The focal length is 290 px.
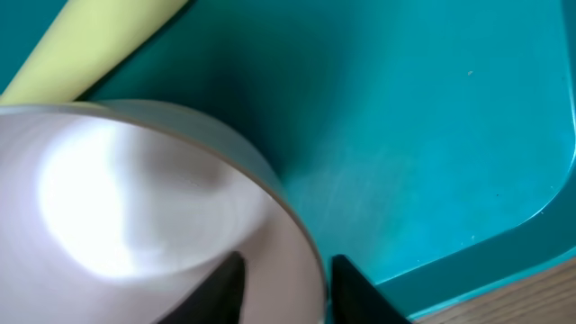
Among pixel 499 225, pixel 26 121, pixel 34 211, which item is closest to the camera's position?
pixel 26 121

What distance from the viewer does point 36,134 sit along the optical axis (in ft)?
0.292

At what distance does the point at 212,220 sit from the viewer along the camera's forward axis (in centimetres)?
11.6

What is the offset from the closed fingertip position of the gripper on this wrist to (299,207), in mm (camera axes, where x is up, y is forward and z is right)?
(14, 32, 5)

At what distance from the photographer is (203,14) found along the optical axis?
9.3cm

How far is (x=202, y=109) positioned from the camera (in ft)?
0.351

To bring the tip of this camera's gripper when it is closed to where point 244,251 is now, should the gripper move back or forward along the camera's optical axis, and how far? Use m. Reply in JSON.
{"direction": "forward", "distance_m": 0.023}

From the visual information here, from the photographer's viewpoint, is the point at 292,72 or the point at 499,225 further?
the point at 499,225

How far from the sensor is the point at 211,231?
118 millimetres

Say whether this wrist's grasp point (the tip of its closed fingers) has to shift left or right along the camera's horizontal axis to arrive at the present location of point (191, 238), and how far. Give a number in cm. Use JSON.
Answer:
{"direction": "left", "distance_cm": 3.9}

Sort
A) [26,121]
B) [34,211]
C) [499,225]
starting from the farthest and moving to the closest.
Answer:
1. [499,225]
2. [34,211]
3. [26,121]

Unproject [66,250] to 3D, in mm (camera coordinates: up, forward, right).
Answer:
(-34, 113, -87)

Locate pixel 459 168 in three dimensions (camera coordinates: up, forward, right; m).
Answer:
(-0.002, 0.121, 0.071)

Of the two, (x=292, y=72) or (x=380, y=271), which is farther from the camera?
(x=380, y=271)

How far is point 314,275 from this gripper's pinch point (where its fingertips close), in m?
0.010

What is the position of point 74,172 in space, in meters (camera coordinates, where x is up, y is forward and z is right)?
(-0.003, 0.103, -0.077)

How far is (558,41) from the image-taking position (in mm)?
99

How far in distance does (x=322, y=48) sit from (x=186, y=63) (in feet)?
0.152

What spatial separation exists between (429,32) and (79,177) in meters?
0.133

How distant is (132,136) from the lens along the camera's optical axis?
0.101m

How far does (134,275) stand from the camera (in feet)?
0.404

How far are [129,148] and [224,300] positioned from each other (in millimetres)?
66

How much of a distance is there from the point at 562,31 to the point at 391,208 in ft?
0.280

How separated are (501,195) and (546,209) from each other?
0.95 inches

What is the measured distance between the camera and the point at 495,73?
0.103 meters

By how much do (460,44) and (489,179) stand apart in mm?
60

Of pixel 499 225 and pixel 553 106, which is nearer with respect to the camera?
pixel 553 106
